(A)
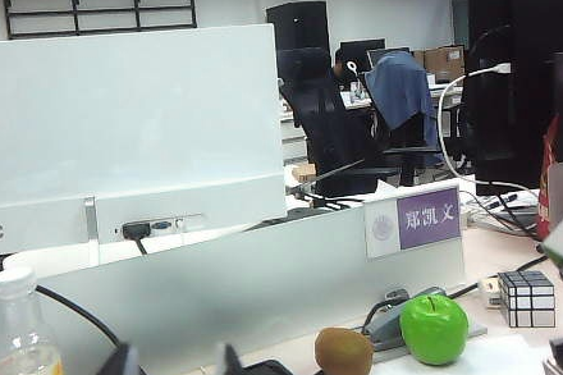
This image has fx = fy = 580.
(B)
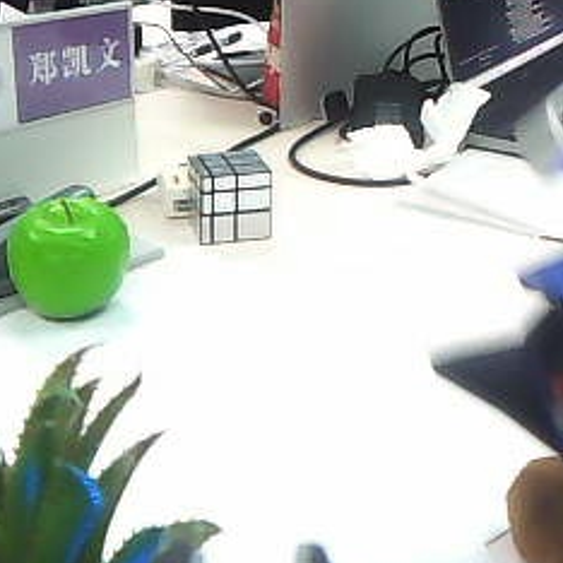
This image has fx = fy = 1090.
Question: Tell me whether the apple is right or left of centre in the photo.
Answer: left

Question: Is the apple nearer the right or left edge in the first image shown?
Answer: right

